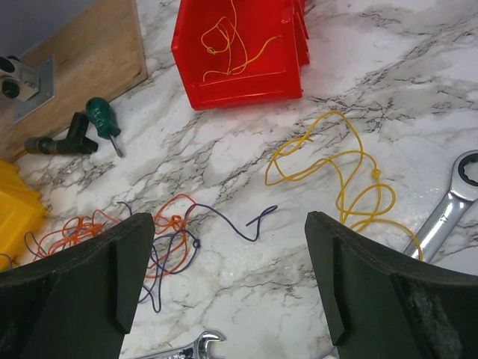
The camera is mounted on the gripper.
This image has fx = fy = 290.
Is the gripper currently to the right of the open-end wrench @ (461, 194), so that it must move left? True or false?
false

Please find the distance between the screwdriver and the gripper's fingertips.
12.4 in

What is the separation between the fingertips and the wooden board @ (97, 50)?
17.3 in

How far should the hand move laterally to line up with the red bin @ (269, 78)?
1.3 in right

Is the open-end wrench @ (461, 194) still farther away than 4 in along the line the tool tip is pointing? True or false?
false

